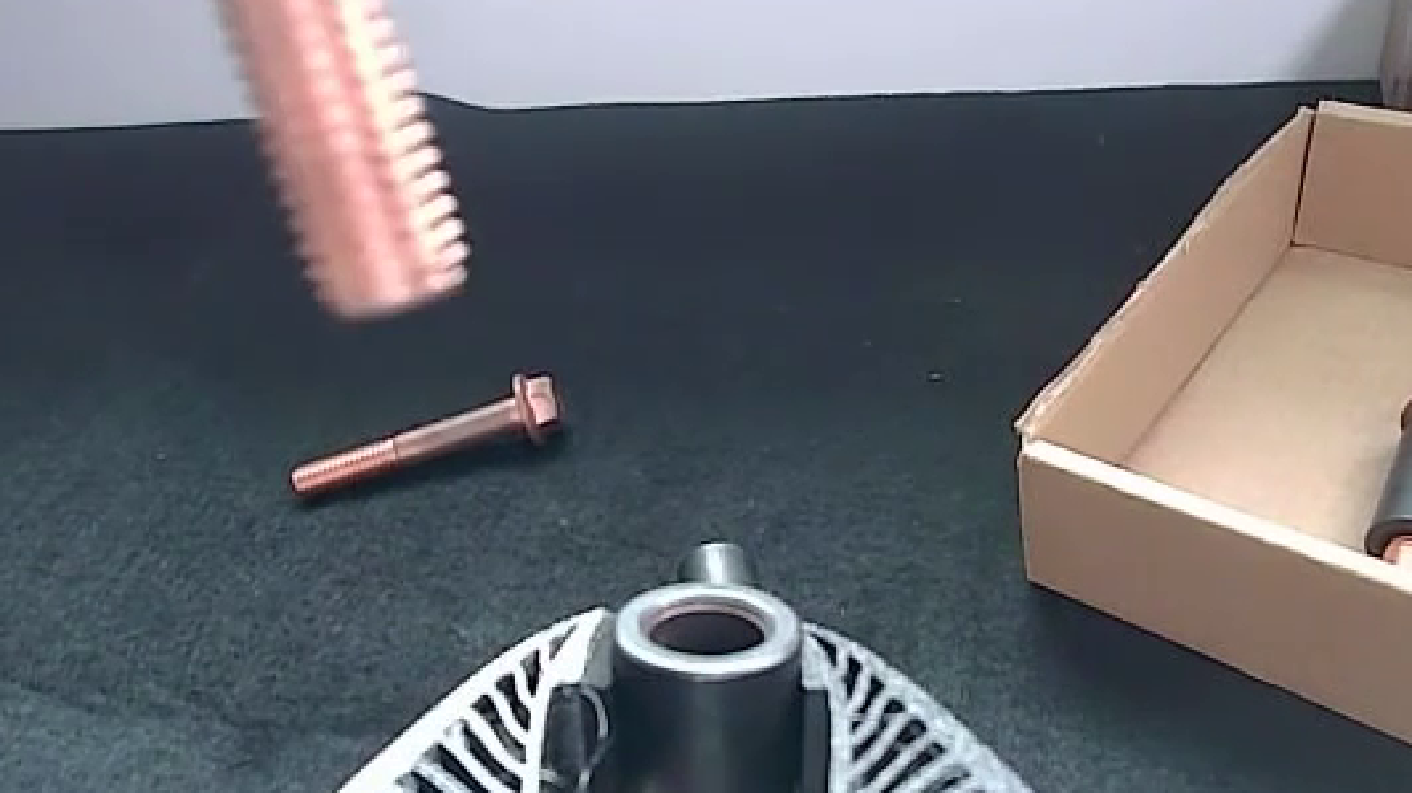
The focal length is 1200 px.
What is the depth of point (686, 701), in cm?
11.9
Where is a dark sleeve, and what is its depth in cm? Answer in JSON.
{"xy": [709, 765], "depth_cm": 12.1}
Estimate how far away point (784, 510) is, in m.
0.307
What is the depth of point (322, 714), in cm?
28.6
